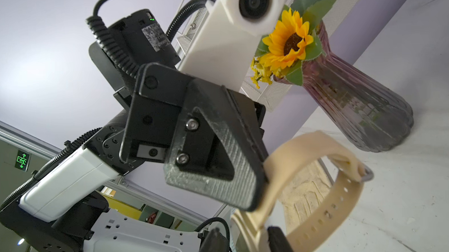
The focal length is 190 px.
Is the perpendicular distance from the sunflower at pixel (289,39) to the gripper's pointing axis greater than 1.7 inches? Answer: Yes
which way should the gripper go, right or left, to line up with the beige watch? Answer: right
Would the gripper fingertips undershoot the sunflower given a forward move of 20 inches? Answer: No
